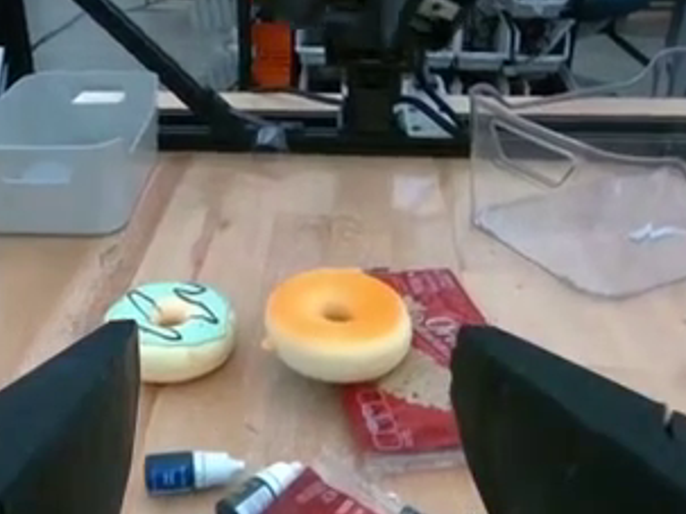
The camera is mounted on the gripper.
Measured from the camera, point (x=490, y=333) is 4.1 in away.
Point (x=59, y=404) lies at roughly 2.9 in from the camera.
Point (x=277, y=510) is at a depth of 13.4 in.
